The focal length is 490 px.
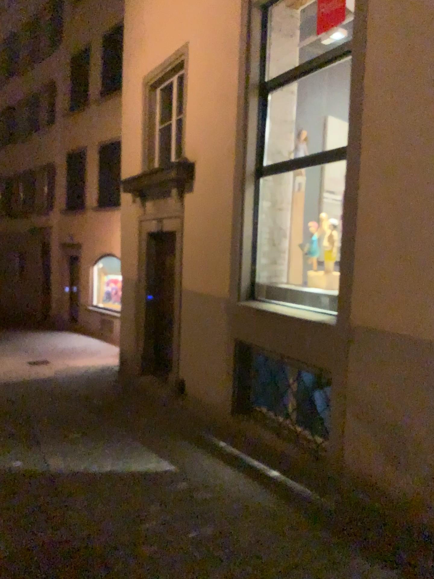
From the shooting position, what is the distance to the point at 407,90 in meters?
3.21

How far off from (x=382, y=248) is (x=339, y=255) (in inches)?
15.7

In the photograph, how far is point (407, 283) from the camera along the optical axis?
126 inches

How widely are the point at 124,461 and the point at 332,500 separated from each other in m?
1.79

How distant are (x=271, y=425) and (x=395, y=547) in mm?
1968

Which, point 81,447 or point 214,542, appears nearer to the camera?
point 214,542

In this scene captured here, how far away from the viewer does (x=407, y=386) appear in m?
3.20

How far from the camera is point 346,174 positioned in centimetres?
369

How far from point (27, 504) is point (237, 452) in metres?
1.82

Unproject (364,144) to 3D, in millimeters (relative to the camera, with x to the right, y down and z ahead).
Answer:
(1074, -1005, 3549)

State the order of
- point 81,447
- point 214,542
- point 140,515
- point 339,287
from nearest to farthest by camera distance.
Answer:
1. point 214,542
2. point 140,515
3. point 339,287
4. point 81,447

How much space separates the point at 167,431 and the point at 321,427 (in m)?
1.63

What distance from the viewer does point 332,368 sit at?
384 centimetres

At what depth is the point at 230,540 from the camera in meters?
3.00

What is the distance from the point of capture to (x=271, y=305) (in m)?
4.61

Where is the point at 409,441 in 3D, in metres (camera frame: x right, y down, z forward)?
(1.25, 1.03, 3.17)

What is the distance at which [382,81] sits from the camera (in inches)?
134

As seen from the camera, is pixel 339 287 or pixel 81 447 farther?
pixel 81 447

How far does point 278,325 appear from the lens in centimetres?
447

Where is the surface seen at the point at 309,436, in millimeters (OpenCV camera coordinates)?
(817, 1339, 4266)

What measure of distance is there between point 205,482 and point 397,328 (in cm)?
189

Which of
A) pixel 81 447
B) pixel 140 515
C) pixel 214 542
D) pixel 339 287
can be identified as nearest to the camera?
pixel 214 542

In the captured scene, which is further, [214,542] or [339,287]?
[339,287]
